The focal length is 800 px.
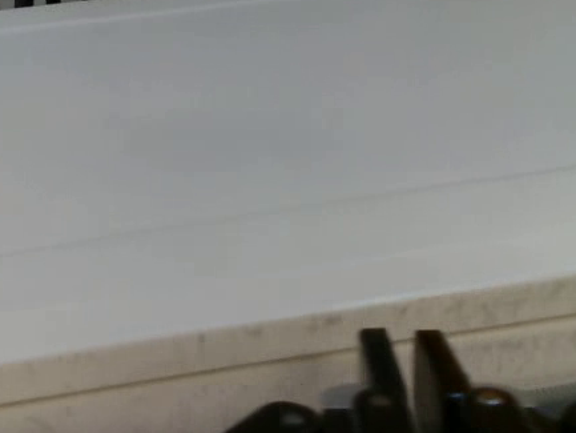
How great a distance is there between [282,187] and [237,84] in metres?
0.098

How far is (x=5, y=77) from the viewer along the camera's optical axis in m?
0.407

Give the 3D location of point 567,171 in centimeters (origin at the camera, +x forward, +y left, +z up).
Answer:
(29.6, -10.0, 1.6)

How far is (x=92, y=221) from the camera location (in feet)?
0.948

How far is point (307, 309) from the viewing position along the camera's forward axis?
0.791 feet

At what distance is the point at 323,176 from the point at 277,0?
0.677ft

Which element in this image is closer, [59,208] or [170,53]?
[59,208]

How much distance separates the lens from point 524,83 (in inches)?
14.18

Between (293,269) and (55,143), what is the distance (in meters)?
0.141

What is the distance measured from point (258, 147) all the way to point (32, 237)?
0.098 m

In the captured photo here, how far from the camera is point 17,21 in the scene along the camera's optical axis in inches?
18.82

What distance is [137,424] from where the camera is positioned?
0.814 feet

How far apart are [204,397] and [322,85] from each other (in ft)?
0.578

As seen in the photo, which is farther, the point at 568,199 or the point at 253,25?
the point at 253,25

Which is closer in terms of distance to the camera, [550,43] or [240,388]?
[240,388]

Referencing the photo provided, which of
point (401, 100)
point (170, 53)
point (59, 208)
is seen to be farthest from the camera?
point (170, 53)

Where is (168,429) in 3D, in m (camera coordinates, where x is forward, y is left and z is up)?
(0.251, 0.038, -0.067)

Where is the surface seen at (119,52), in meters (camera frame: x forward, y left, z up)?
(0.426, 0.089, 0.087)

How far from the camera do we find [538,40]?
1.302 feet

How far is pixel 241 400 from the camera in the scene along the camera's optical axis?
0.823 feet

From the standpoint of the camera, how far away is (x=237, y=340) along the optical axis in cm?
23.9

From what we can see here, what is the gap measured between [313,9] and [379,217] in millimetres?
215

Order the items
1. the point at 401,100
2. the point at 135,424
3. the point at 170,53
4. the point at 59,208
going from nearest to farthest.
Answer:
1. the point at 135,424
2. the point at 59,208
3. the point at 401,100
4. the point at 170,53
